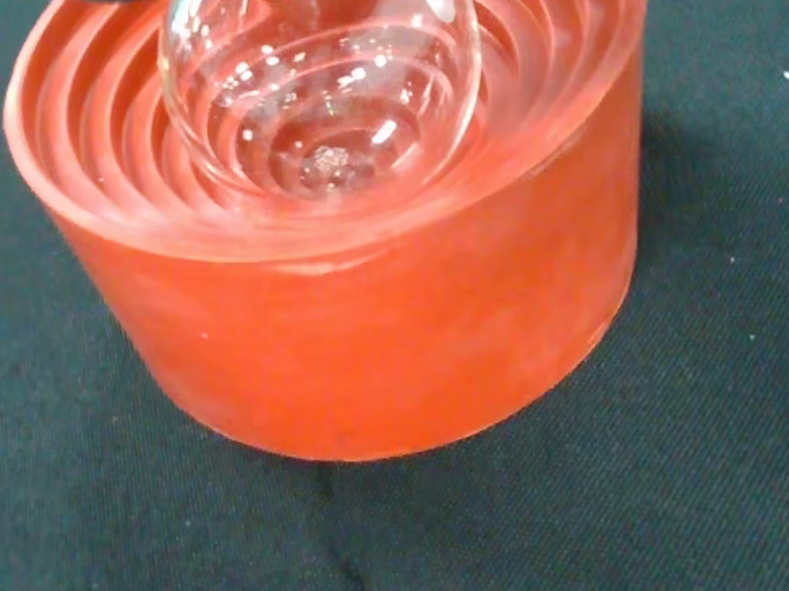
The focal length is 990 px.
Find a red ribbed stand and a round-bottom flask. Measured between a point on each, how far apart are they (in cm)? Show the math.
Red ribbed stand: at (344, 280), depth ≈ 12.2 cm
Round-bottom flask: at (319, 54), depth ≈ 14.7 cm
Difference in the image plane ≈ 3.4 cm
Depth difference = 14.7 − 12.2 = 2.5 cm
Distance = √(difference in the image plane² + depth difference²) = √(3.4² + 2.5²) = 4.2 cm
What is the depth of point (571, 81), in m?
0.135
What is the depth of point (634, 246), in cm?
16.5
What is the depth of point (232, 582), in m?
0.149
